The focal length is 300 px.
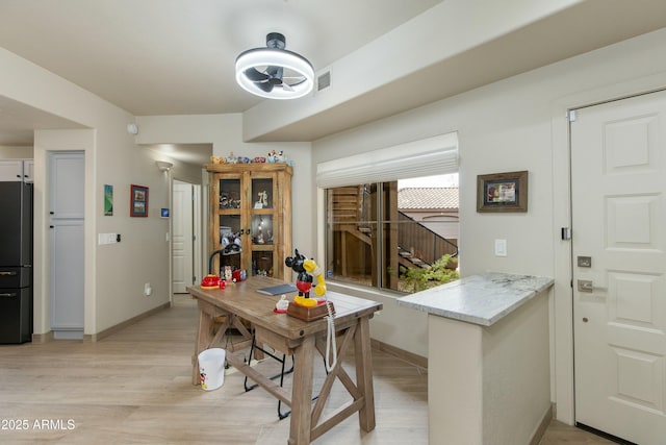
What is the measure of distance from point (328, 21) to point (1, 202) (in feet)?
12.7

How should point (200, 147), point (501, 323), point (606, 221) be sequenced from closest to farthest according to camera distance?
point (501, 323)
point (606, 221)
point (200, 147)

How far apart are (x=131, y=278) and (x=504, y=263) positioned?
426cm

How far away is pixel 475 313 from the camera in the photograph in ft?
4.23

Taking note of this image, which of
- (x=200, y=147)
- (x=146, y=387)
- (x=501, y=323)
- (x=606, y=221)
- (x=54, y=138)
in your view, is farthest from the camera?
(x=200, y=147)

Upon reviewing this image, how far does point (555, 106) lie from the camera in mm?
1995

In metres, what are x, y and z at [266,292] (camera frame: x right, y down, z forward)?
(-0.48, 0.51, 2.23)

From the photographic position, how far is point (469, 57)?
191 cm

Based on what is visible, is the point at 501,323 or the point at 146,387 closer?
the point at 501,323

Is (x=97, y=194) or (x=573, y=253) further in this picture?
(x=97, y=194)

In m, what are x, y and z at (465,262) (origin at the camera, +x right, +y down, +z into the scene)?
(1.07, 0.32, 2.46)

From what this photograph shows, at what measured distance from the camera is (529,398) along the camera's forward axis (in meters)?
1.73

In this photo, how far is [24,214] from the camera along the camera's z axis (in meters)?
3.29

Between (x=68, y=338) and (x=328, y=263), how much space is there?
3099mm

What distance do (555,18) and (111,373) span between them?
4.02 meters

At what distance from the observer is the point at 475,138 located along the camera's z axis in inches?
94.3

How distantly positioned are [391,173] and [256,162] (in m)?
1.65

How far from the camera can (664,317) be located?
167cm

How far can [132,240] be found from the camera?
13.0 feet

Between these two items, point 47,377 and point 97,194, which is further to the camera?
point 97,194

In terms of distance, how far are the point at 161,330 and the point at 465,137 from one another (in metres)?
3.95

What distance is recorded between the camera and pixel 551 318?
2.03m

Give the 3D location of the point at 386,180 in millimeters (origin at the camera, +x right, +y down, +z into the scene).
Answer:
(530, -411, 3008)
